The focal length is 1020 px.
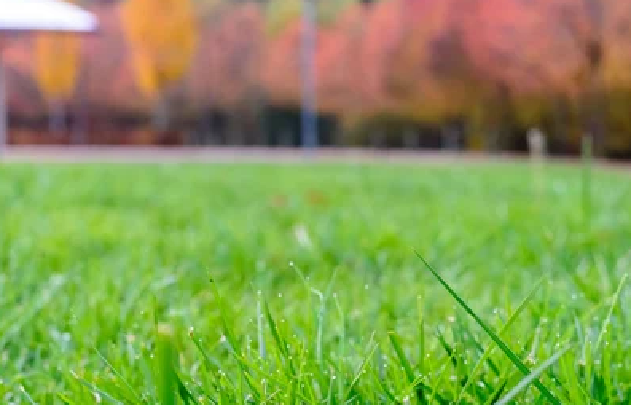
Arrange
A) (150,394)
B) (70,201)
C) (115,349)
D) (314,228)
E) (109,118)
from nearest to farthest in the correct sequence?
(150,394) < (115,349) < (314,228) < (70,201) < (109,118)

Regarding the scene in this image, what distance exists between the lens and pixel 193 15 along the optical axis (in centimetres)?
4261

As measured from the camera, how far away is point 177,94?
46.4 metres

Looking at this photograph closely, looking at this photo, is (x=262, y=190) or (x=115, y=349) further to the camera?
(x=262, y=190)

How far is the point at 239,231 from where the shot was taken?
3.54m

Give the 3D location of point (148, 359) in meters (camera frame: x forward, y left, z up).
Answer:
(1.34, 0.22, -0.20)

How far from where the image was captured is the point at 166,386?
0.44m

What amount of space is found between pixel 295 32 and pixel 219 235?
4123 centimetres

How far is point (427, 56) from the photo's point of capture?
34008mm

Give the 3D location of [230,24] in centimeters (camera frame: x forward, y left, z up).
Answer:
(4411, 367, 767)

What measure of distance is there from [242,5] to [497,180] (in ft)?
123

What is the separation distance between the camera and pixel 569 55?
82.3ft

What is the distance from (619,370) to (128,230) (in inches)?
104

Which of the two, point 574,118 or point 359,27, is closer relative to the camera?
point 574,118

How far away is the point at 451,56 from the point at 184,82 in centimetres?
1560

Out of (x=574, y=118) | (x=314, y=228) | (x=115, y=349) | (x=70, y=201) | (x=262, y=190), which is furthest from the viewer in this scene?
(x=574, y=118)

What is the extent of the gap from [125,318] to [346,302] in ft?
1.37

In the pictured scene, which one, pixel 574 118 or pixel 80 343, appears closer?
pixel 80 343

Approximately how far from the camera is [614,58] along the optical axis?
2522 cm

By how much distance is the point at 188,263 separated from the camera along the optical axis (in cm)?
269

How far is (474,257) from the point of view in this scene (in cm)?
290

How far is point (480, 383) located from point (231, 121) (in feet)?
157

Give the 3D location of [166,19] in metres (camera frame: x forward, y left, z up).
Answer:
(40.72, 5.91, 7.25)
